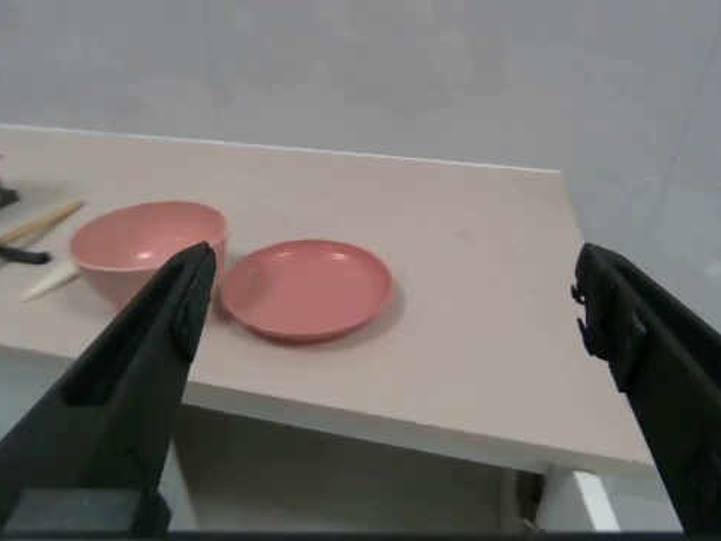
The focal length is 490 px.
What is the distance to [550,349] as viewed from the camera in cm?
42.1

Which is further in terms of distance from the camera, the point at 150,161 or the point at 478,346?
the point at 150,161

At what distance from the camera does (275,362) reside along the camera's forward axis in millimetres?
412

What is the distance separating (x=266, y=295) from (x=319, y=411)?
0.525ft

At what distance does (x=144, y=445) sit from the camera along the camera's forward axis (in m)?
0.082

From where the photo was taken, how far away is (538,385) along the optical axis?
1.270 feet

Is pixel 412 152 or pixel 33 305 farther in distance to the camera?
pixel 412 152

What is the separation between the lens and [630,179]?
0.798 metres

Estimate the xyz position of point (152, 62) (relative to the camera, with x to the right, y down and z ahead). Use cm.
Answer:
(-37.4, -37.4, 88.2)

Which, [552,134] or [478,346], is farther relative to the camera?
[552,134]

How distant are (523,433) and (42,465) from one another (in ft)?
1.104

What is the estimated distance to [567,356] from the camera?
413mm

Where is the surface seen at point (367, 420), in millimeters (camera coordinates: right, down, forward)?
(5, 111, 366)

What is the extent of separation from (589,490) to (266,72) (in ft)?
2.536

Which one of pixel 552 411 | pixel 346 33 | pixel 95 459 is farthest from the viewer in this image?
pixel 346 33

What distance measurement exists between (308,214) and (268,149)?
0.290 meters

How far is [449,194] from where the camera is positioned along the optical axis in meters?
0.706

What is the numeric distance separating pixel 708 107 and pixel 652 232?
21.4 centimetres

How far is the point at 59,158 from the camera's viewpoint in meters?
0.858

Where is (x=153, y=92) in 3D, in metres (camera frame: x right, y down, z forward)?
(-0.385, -0.331, 0.915)

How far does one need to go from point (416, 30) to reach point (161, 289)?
75.2 cm

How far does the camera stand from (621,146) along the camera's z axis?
2.538ft

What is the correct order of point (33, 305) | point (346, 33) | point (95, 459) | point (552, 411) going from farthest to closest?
point (346, 33), point (33, 305), point (552, 411), point (95, 459)
